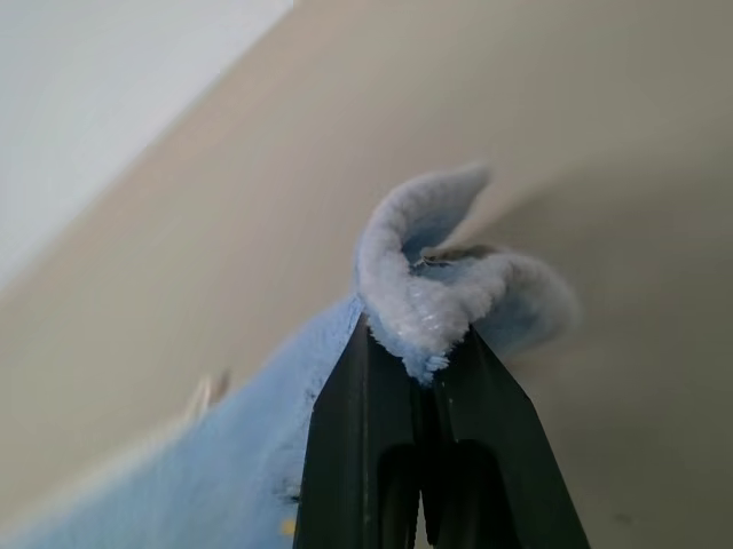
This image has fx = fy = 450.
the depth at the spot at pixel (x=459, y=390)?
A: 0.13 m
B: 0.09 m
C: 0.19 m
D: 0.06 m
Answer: D
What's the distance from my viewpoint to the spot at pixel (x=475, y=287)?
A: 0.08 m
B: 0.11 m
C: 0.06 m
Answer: A
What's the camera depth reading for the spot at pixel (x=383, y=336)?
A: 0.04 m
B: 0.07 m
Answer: B
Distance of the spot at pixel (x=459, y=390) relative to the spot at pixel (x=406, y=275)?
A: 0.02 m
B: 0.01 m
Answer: A
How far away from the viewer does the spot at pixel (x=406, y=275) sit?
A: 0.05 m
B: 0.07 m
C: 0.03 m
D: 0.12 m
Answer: B
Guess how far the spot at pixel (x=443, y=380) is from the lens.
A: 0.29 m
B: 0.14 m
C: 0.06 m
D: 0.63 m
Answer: C
